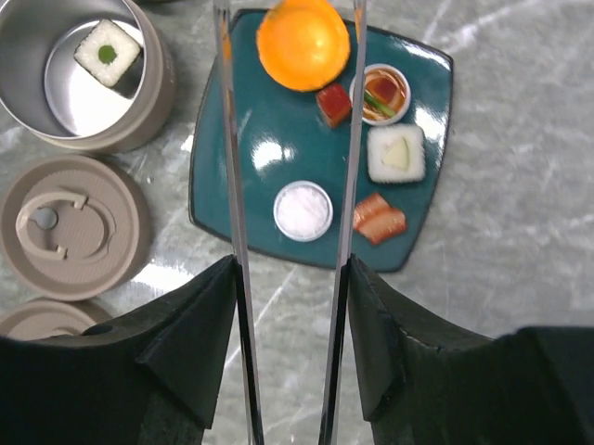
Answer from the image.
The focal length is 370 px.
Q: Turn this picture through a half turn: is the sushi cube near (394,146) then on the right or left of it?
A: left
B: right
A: A
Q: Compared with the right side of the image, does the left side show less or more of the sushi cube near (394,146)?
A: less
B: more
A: A
